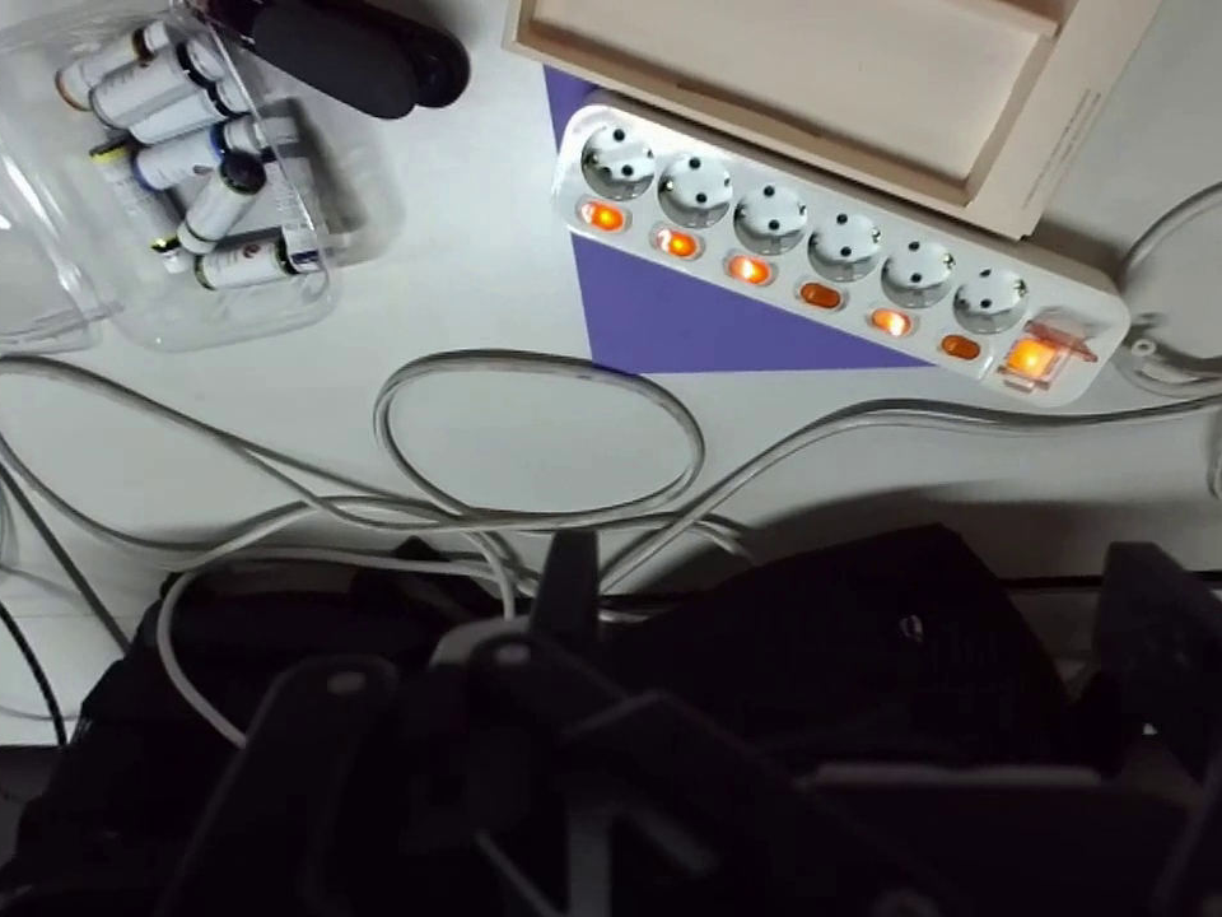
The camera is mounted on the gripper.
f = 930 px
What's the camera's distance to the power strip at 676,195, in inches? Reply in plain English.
From the viewpoint of this photo, the power strip at 676,195 is 20 inches away.
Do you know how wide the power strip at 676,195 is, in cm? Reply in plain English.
Measured across, the power strip at 676,195 comes to 8 centimetres.
